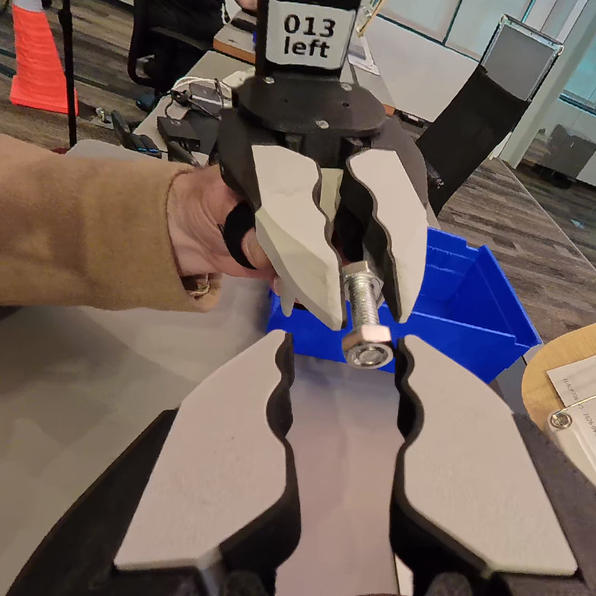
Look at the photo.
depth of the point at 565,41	4.331 meters
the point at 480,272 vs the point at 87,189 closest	the point at 87,189
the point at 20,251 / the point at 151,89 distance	3.355 meters
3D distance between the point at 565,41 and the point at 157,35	4.288 meters
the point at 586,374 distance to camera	0.239 meters
